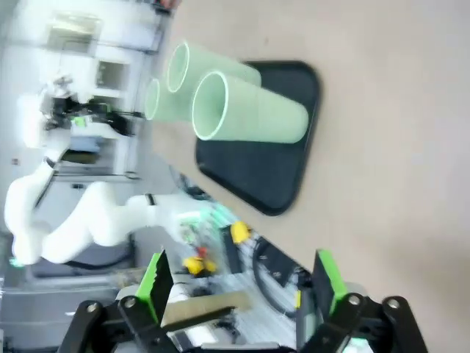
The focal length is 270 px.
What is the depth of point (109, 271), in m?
4.56
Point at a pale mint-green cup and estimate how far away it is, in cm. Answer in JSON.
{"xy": [232, 109], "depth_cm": 29.3}
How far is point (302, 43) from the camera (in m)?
0.39
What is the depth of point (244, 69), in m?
0.45
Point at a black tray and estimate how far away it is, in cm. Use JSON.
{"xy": [261, 172], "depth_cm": 47.6}
